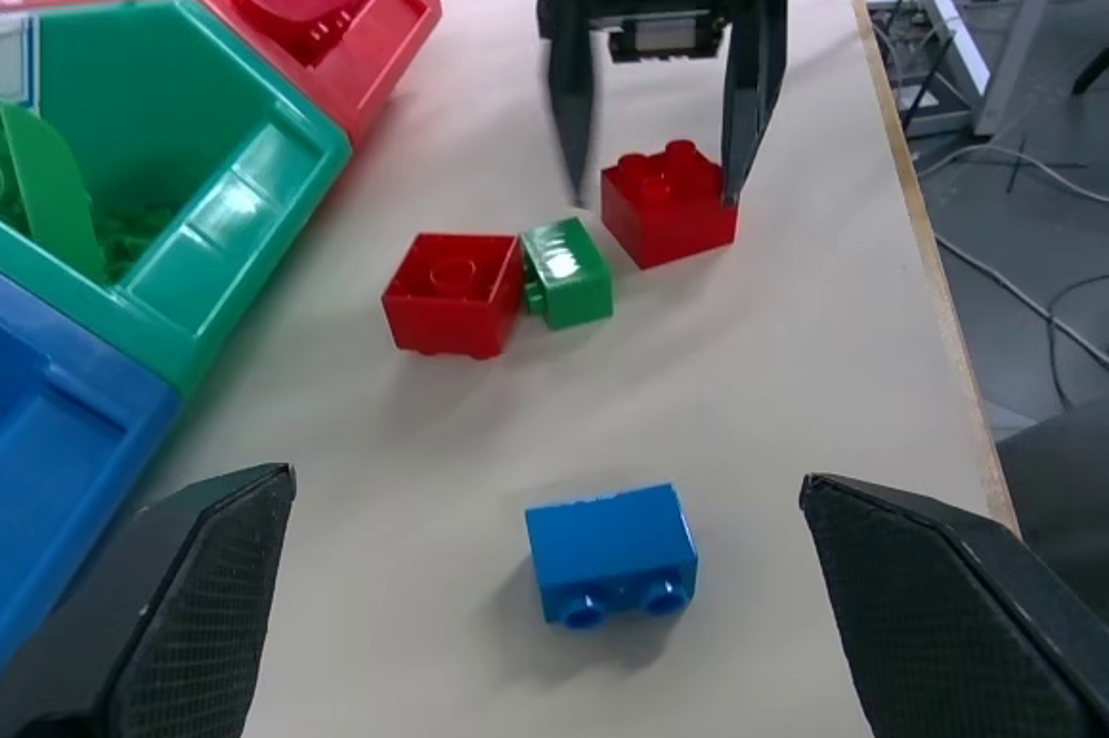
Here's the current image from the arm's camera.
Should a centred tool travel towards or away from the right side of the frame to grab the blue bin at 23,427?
away from
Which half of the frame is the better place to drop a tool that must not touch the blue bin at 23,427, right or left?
right
